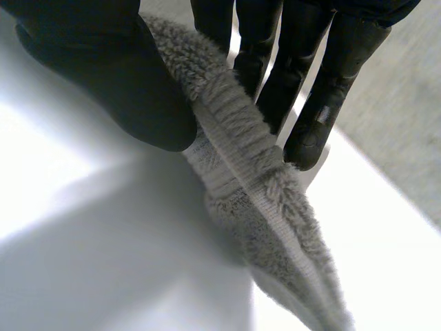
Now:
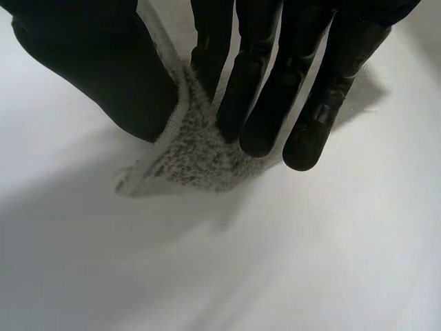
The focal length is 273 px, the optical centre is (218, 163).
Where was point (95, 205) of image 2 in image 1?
out of view
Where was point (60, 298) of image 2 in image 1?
out of view
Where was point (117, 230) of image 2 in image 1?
out of view
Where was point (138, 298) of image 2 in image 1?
out of view
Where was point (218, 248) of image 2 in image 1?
out of view
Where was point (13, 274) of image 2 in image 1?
out of view
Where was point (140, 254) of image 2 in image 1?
out of view
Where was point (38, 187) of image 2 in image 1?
out of view
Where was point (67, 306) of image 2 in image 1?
out of view
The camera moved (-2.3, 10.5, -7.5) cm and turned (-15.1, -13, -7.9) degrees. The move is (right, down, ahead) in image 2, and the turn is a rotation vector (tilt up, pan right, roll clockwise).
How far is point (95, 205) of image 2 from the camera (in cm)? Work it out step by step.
Match in image 1: out of view, so can't triangulate
Estimated depth ≈ 20.0 cm
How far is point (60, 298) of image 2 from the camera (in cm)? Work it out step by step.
Match in image 1: out of view, so can't triangulate
Estimated depth ≈ 18.0 cm
